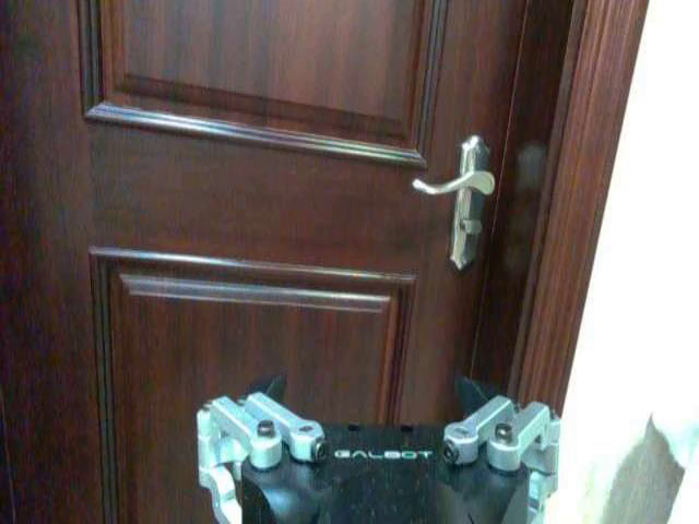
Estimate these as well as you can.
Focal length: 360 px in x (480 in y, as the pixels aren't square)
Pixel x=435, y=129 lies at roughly 50 centimeters from the camera.
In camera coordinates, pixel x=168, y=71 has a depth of 44 centimeters.
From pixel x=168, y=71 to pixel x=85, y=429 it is 40 centimeters.
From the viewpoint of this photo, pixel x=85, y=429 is 51 centimeters away.
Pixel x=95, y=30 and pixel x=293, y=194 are 27 centimeters apart.
